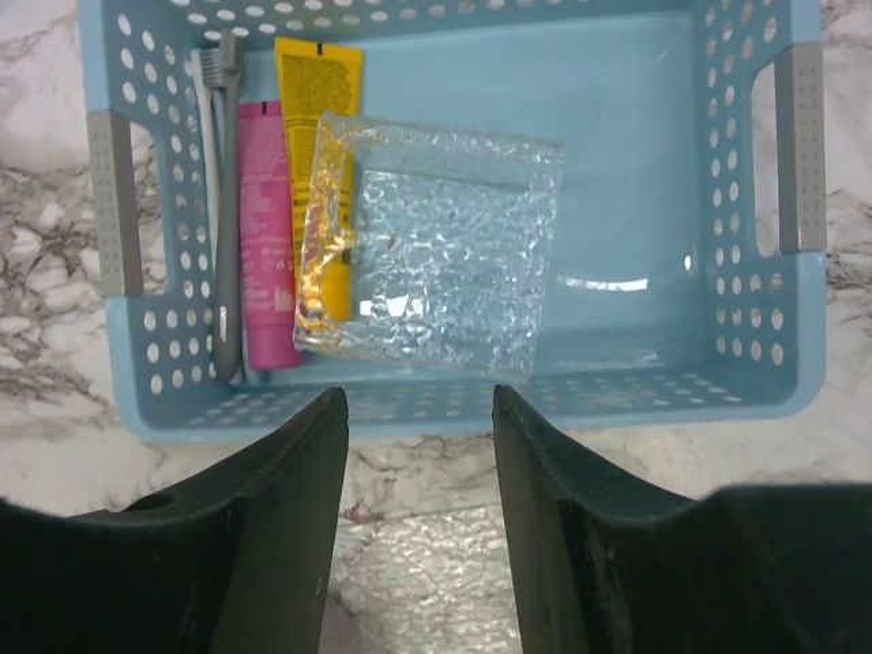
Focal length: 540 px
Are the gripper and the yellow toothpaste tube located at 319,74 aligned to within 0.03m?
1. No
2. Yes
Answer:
1
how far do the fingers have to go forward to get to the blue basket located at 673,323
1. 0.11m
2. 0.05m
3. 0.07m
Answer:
1
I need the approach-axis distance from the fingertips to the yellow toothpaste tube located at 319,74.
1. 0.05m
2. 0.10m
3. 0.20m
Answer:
3
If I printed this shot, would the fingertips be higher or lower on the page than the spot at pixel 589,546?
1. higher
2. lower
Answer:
1
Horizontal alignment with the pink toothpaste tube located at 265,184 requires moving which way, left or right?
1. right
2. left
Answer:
2
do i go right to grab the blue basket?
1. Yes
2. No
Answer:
1
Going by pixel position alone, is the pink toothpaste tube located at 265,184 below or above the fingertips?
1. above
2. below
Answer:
1
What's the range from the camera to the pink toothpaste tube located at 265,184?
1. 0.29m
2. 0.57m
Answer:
1
